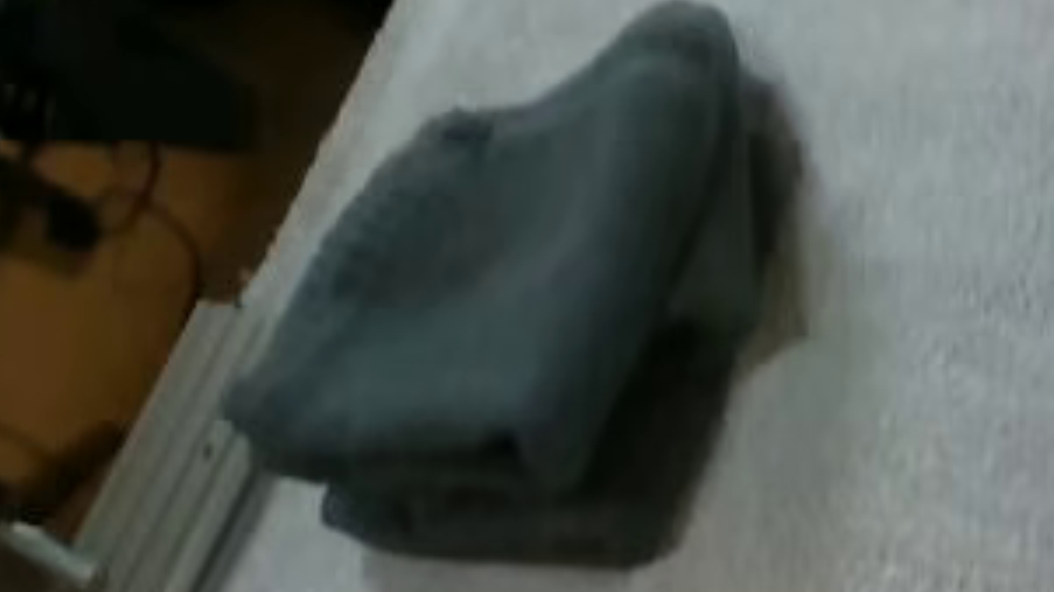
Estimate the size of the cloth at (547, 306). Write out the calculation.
Real size ~ 20.2 cm
Edge pixels: (399, 552), (721, 19)
Size in the image = sqrt((721 - 399)**2 + (552 - 19)**2) = 623 px
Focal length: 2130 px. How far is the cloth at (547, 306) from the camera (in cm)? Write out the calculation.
Distance = focal length * real size / size in the image = 2130 * 20.2 / 623 = 69.1 cm
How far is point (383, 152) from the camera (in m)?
0.843
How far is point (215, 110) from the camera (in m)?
0.601
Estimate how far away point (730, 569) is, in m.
0.626
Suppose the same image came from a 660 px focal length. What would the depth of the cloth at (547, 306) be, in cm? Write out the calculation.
Distance = focal length * real size / size in the image = 660 * 20.2 / 623 = 21.4 cm
